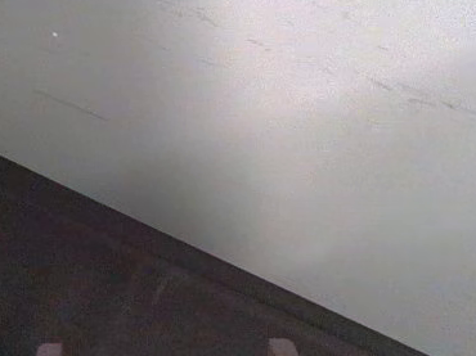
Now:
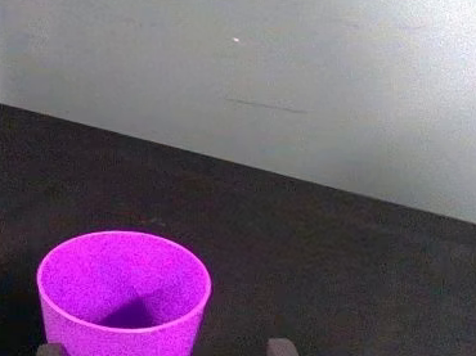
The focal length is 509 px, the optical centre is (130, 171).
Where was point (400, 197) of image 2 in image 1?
[176, 213]
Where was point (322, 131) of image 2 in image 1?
[119, 141]
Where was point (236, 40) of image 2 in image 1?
[54, 34]
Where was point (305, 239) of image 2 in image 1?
[51, 250]
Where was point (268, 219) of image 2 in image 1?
[21, 224]
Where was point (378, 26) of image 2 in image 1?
[182, 54]
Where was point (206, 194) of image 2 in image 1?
out of view
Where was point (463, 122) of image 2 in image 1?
[235, 156]
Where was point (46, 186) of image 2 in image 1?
out of view
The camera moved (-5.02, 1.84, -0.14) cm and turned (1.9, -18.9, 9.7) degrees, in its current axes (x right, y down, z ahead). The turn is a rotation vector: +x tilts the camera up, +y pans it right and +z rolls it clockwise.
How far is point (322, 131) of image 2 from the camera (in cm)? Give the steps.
Match in image 1: (119, 141)
Lens distortion: small
With the camera's turn undone = (119, 141) rotated by (-1.9, 18.9, -9.7) degrees = (287, 145)
Disparity in x = 287 - 322 = -35 px
Pixels from centre = 287 - 130 = 157 px
Depth = (focal length * move right - pixels from centre * move ahead) / disparity = (509 * (-5.02) - 157 * (-0.14)) / (-35) = (-2555.18 - (-21.98)) / (-35) = -2533.2 / (-35) = 72.4 cm
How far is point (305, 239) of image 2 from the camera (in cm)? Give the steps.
Match in image 1: (51, 250)
Lens distortion: small
With the camera's turn undone = (51, 250) rotated by (-1.9, 18.9, -9.7) degrees = (236, 266)
Disparity in x = 236 - 305 = -69 px
Pixels from centre = 236 - 130 = 106 px
Depth = (focal length * move right - pixels from centre * move ahead) / disparity = (509 * (-5.02) - 106 * (-0.14)) / (-69) = (-2555.18 - (-14.84)) / (-69) = -2540.34 / (-69) = 36.8 cm
